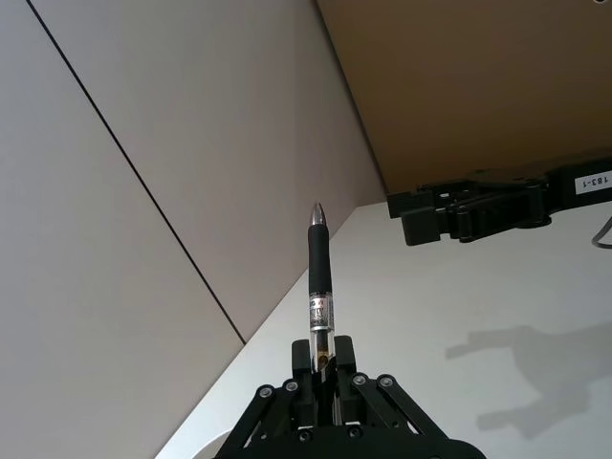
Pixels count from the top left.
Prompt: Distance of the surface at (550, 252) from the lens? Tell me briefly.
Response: The camera is 0.468 m from the surface at (550, 252).

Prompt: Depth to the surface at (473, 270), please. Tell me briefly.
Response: Maybe 0.501 m.

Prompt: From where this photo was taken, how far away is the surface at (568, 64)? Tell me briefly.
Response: Close to 0.602 m.

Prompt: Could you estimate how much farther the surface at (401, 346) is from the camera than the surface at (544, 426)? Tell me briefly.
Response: Roughly 0.140 m.

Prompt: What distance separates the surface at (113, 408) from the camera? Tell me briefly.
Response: Its depth is about 0.411 m.

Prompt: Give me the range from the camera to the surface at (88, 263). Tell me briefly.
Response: 0.410 m or so.

